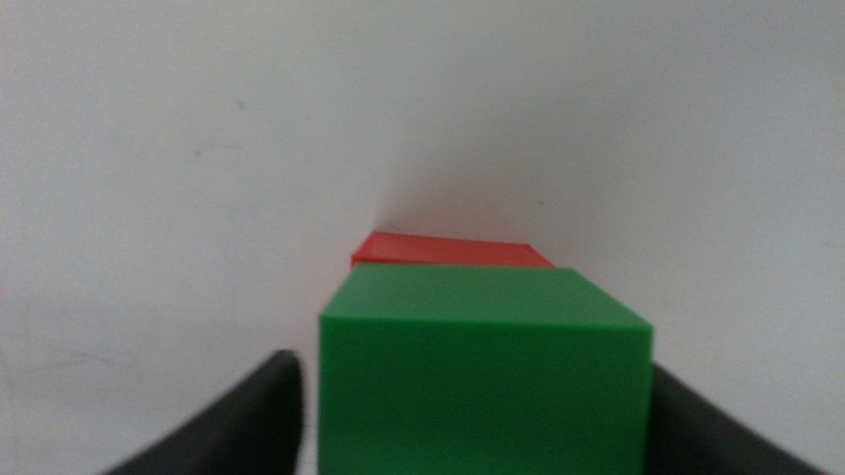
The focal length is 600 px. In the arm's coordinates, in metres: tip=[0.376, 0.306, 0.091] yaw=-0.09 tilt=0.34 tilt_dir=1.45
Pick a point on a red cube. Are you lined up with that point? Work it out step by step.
Red cube: pixel (449, 250)
Going straight down, the gripper lands at: (450, 401)
Gap right in the image ≈ 0.003 m
Gap up in the image ≈ 0.028 m
Image right, in the arm's axes = (cos(yaw), sin(yaw)) = (cos(-0.09), sin(-0.09)) = (0.996, -0.090)
Image up, in the arm's axes = (-sin(yaw), cos(yaw)) = (0.090, 0.996)
Move = gap right * image right + gap up * image up = 0.003 * (0.996, -0.090) + 0.028 * (0.090, 0.996) = (0.006, 0.028) m
New position = tip + move = (0.376, 0.306) + (0.006, 0.028) = (0.382, 0.334) m
Distance to move = sqrt(0.006^2 + 0.028^2) = 0.029 m
Lined up (within 0.02 m)? 0.029 >= 0.02, so no
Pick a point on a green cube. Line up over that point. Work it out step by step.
Green cube: pixel (486, 370)
Going straight down, the gripper lands at: (450, 401)
Gap right in the image ≈ 0.004 m
Gap up in the image ≈ 0.012 m
Image right, in the arm's axes = (cos(yaw), sin(yaw)) = (cos(-0.09), sin(-0.09)) = (0.996, -0.090)
Image up, in the arm's axes = (-sin(yaw), cos(yaw)) = (0.090, 0.996)
Move = gap right * image right + gap up * image up = 0.004 * (0.996, -0.090) + 0.012 * (0.090, 0.996) = (0.005, 0.012) m
New position = tip + move = (0.376, 0.306) + (0.005, 0.012) = (0.381, 0.318) m
Distance to move = sqrt(0.005^2 + 0.012^2) = 0.013 m
Lined up before moving (within 0.02 m)? 0.013 < 0.02, so yes
